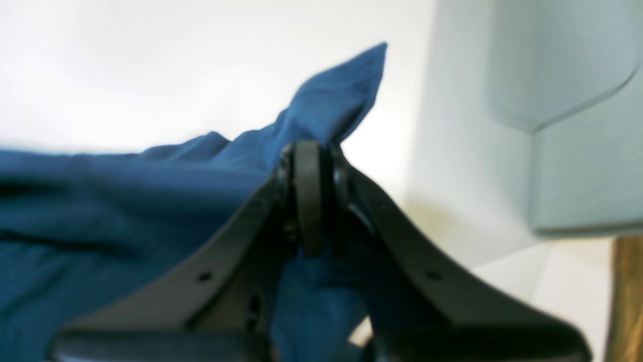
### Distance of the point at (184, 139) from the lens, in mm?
Roughly 210 millimeters from the viewpoint.

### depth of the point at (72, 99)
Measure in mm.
201 millimeters.

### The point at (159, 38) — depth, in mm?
Maybe 221 millimeters.

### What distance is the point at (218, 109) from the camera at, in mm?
219 millimeters.

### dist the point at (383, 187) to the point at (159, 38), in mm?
They're about 219 millimeters apart.

